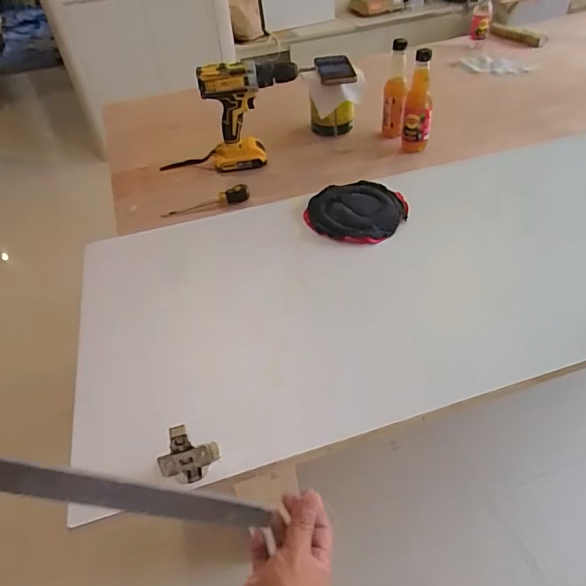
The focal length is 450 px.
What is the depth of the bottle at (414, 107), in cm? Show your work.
Opposite edges: (424, 47), (413, 153)
Physical span ≈ 21.9 cm
Apparent span = √((424 - 413)² + (153 - 47)²) = 107 px
Distance = focal length · physical span / apparent span = 450 · 21.9 / 107 = 92.1 cm
